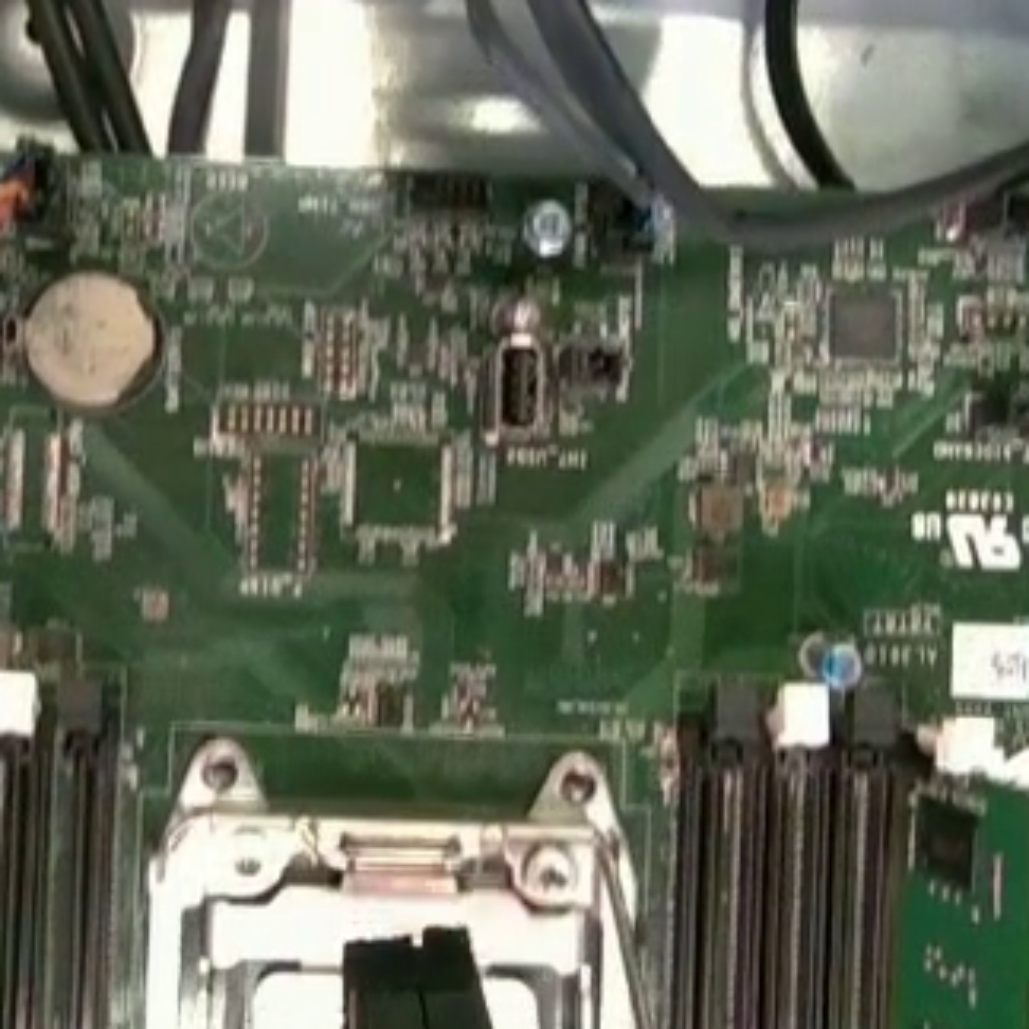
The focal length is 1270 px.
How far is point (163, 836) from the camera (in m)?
0.193
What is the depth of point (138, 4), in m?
0.217
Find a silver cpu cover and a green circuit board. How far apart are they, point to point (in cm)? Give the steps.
Silver cpu cover: pixel (258, 890), depth: about 19.0 cm
Green circuit board: pixel (443, 509), depth: about 19.9 cm
Gap in the image plane: about 6.4 cm
Depth gap = 19.9 - 19.0 = 0.9 cm
Distance = sqrt(gap in the image plane^2 + depth gap^2) = sqrt(6.4^2 + 0.9^2) = 6.5 cm
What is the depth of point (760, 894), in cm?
19.5
